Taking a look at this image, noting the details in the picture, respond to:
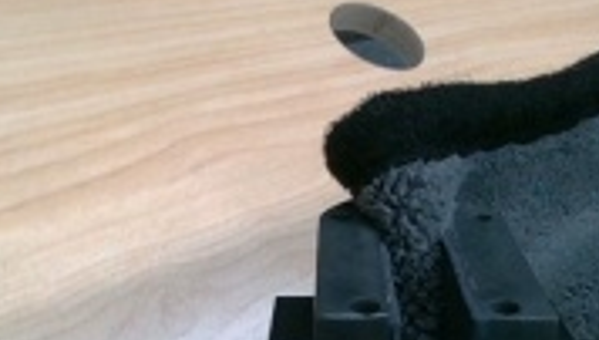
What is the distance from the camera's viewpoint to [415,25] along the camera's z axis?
0.377 metres

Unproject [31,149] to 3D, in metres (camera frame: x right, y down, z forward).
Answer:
(-0.087, -0.006, 0.243)

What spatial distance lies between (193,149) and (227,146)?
0.013m

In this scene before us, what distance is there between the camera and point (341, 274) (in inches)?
3.35

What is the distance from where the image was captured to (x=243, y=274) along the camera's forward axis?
0.236 m

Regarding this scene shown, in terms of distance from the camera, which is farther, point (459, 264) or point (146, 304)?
point (146, 304)

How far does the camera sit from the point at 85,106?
0.264m

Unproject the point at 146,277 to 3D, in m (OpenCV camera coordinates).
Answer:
(-0.046, 0.033, 0.224)

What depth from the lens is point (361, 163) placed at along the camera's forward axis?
9.9cm

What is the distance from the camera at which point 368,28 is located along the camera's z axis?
1.188 feet

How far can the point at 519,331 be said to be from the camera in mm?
74

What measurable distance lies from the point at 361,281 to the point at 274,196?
18.1cm

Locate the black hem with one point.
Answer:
(560, 95)

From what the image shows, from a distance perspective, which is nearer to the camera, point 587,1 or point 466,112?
point 466,112

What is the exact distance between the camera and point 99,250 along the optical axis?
0.738 feet

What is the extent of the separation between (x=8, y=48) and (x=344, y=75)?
0.451 feet

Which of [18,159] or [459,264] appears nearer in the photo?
[459,264]

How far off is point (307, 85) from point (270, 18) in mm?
44
